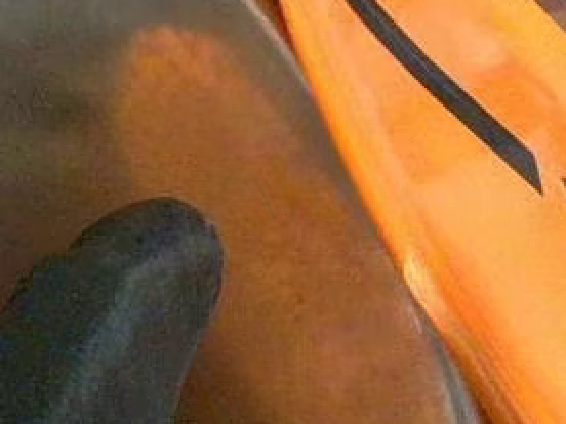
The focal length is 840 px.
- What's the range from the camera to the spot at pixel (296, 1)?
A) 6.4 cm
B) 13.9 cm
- B
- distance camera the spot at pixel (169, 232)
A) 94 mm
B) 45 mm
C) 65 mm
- A
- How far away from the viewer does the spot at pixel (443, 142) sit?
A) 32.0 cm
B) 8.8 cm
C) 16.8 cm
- C
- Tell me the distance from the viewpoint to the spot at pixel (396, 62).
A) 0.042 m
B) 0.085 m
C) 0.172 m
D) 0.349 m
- C
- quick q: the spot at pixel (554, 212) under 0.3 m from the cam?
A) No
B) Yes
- B
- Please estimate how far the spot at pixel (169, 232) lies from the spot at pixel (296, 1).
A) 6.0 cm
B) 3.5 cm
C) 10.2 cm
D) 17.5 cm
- A
